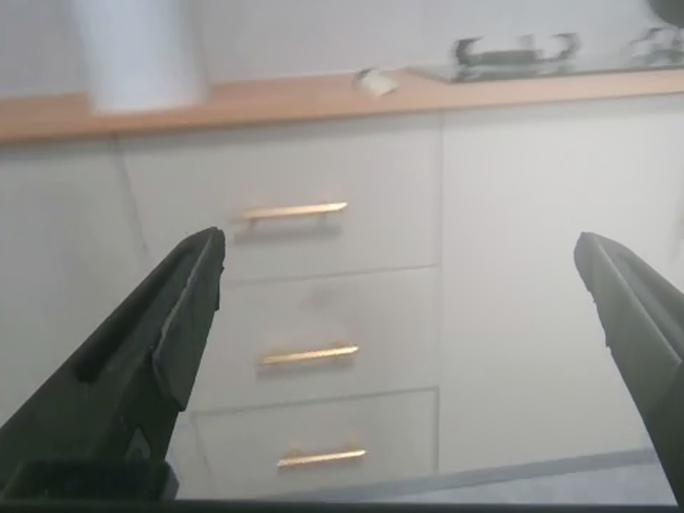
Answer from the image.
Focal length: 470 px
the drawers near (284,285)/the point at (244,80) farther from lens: The point at (244,80).
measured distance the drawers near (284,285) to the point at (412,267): 0.19 m.
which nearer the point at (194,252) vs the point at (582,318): The point at (194,252).
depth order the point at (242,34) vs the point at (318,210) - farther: The point at (242,34).
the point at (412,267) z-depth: 0.68 m.
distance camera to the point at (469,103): 0.57 m.
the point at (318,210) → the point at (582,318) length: 0.48 m.
